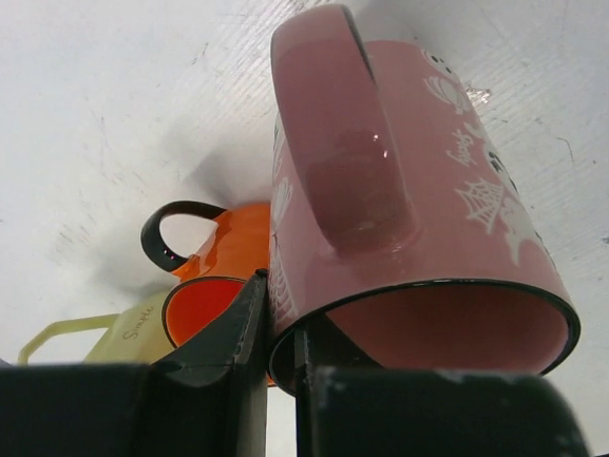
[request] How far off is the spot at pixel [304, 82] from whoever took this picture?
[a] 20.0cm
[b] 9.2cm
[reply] b
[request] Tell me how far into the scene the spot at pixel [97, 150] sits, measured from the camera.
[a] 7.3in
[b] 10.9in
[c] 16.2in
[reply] b
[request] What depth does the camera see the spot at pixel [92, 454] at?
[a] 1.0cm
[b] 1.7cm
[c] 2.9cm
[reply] c
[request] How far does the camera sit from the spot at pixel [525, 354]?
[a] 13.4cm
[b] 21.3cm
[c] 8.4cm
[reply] a
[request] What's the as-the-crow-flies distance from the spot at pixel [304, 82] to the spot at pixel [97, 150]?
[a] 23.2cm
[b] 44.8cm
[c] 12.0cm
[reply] a
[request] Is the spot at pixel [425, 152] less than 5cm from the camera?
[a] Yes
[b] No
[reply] b
